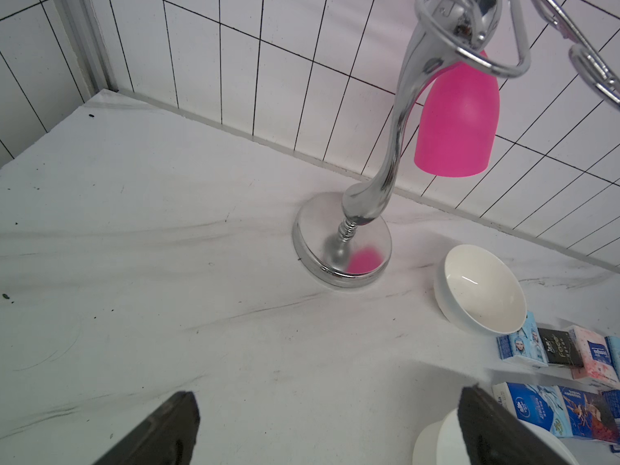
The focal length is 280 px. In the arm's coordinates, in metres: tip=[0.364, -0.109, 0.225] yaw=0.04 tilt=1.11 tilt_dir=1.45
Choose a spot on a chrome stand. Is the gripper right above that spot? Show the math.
Chrome stand: pixel (343, 252)
Going straight down, the gripper lands at: (251, 433)
Gap right in the picture ≈ 0.094 m
Gap up in the picture ≈ 0.191 m
Picture right, in the arm's axes = (cos(yaw), sin(yaw)) = (cos(0.04), sin(0.04)) = (0.999, 0.040)
Picture up, in the arm's axes = (-sin(yaw), cos(yaw)) = (-0.040, 0.999)
Move = gap right × picture right + gap up × picture up = 0.094 × (0.999, 0.040) + 0.191 × (-0.040, 0.999) = (0.086, 0.195) m
Target = tip + move = (0.364, -0.109) + (0.086, 0.195) = (0.450, 0.086) m
Length of the move = √(0.086² + 0.195²) = 0.213 m
Lined up (within 0.02 m)? 0.213 ≥ 0.02, so no
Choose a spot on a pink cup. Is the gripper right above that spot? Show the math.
Pink cup: pixel (455, 121)
Going straight down, the gripper lands at: (251, 433)
Gap right in the picture ≈ 0.142 m
Gap up in the picture ≈ 0.231 m
Picture right, in the arm's axes = (cos(yaw), sin(yaw)) = (cos(0.04), sin(0.04)) = (0.999, 0.040)
Picture up, in the arm's axes = (-sin(yaw), cos(yaw)) = (-0.040, 0.999)
Move = gap right × picture right + gap up × picture up = 0.142 × (0.999, 0.040) + 0.231 × (-0.040, 0.999) = (0.133, 0.236) m
Target = tip + move = (0.364, -0.109) + (0.133, 0.236) = (0.497, 0.127) m
Length of the move = √(0.133² + 0.236²) = 0.271 m
Lined up (within 0.02 m)? 0.271 ≥ 0.02, so no
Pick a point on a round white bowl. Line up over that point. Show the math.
Round white bowl: pixel (478, 291)
Going straight down, the gripper lands at: (251, 433)
Gap right in the picture ≈ 0.299 m
Gap up in the picture ≈ 0.164 m
Picture right, in the arm's axes = (cos(yaw), sin(yaw)) = (cos(0.04), sin(0.04)) = (0.999, 0.040)
Picture up, in the arm's axes = (-sin(yaw), cos(yaw)) = (-0.040, 0.999)
Move = gap right × picture right + gap up × picture up = 0.299 × (0.999, 0.040) + 0.164 × (-0.040, 0.999) = (0.292, 0.176) m
Target = tip + move = (0.364, -0.109) + (0.292, 0.176) = (0.656, 0.067) m
Length of the move = √(0.292² + 0.176²) = 0.341 m
Lined up before moving (within 0.02 m)? 0.341 ≥ 0.02, so no
